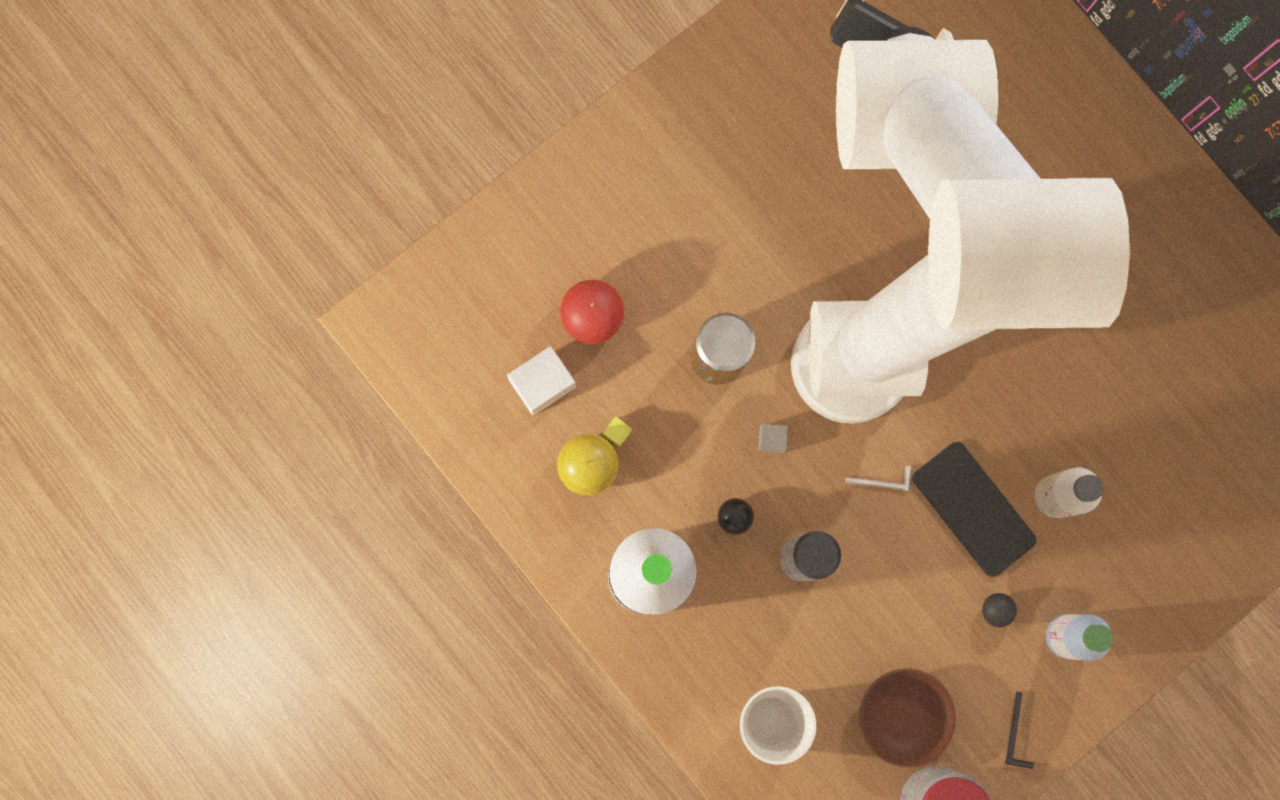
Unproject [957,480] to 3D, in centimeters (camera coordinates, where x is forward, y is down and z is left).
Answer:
(195.7, 9.5, -37.4)

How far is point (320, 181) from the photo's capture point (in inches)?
112.31

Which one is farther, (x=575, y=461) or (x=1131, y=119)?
(x=1131, y=119)

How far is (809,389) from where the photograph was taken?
1.938 m

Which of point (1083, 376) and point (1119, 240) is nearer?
point (1119, 240)

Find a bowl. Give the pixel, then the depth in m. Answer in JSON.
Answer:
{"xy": [907, 717], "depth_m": 1.924}

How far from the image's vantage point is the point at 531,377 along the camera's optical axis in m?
1.913

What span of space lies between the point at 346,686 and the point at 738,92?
50.02 inches

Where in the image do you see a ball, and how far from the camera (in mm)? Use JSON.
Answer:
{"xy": [735, 516], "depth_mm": 1908}

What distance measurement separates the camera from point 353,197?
285.1cm

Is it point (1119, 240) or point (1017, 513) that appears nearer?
point (1119, 240)

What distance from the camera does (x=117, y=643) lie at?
2744 mm

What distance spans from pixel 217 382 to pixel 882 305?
1577 mm

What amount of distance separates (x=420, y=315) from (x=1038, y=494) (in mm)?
757

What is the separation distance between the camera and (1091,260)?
113.9cm

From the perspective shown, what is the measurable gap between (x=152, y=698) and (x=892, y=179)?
1525 millimetres

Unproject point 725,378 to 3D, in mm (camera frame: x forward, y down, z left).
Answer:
(1915, -25, -98)

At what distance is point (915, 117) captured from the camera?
131.7cm

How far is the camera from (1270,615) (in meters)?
2.810
